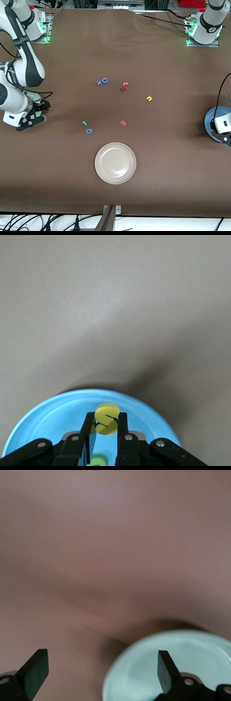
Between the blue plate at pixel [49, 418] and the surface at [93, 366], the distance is 74 millimeters.
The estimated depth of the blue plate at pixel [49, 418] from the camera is 203 millimeters.
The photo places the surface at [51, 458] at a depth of 105 millimeters.
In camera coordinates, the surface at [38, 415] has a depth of 199 millimeters.
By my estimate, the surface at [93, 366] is 207 millimeters from the camera.
